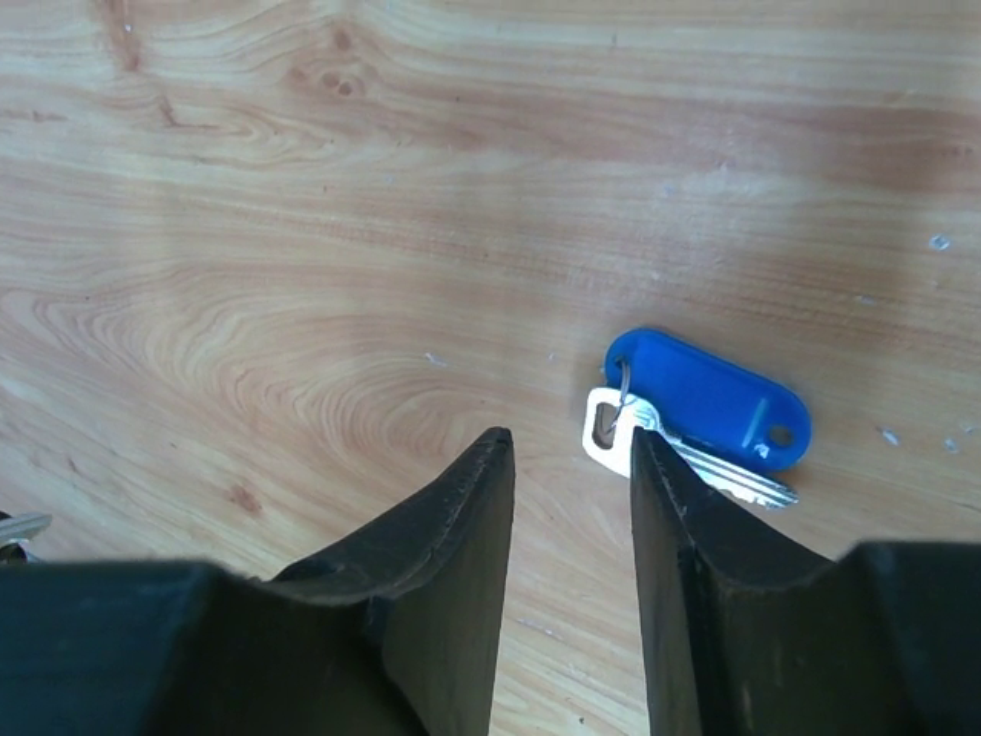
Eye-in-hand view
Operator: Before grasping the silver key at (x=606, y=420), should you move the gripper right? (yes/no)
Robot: yes
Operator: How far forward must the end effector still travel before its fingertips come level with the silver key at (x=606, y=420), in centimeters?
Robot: 1.2
